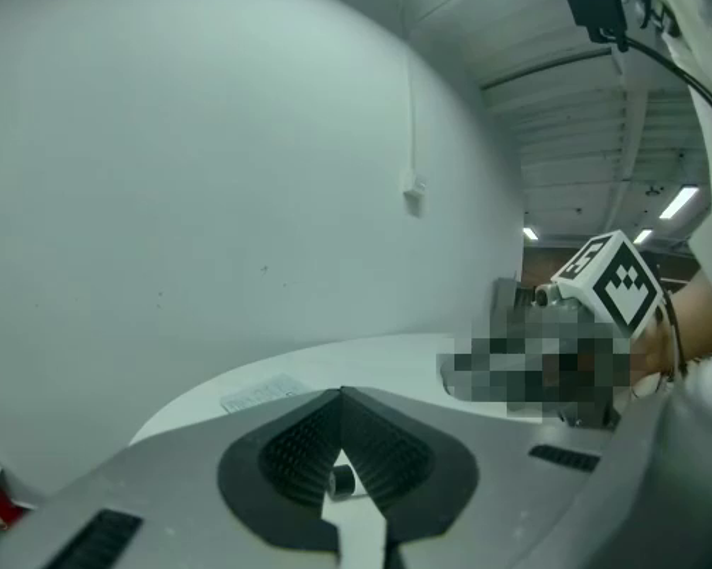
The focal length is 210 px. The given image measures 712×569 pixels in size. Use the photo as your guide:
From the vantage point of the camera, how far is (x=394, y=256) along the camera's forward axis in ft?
2.561

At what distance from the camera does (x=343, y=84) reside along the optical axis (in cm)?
57.1

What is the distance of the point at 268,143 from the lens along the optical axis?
18.48 inches

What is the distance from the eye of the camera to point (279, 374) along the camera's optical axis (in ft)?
1.356

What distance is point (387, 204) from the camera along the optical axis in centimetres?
73.7

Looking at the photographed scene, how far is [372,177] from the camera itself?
686 mm

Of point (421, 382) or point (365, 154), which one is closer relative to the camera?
point (421, 382)

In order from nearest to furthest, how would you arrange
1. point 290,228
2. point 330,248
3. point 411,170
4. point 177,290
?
point 177,290, point 290,228, point 330,248, point 411,170

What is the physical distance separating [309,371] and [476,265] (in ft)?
3.907

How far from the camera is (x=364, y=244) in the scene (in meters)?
0.693

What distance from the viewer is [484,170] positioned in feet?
4.153

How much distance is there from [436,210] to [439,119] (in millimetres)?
511

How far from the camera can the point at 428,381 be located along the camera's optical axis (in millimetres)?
462

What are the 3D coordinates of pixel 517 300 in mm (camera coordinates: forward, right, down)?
(1435, 1227, 124)

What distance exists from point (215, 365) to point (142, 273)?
27.8 centimetres

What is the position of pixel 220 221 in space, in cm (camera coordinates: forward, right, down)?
(43.1, -31.4, -14.8)

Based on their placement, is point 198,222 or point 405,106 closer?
point 198,222

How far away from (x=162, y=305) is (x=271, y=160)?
442 millimetres

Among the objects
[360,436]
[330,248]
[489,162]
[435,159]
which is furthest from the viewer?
[489,162]

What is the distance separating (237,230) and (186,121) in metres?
0.305

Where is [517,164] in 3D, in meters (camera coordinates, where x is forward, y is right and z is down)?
(1.864, 1.771, -1.281)

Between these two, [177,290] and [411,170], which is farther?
[411,170]

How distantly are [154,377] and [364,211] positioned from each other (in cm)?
74.9
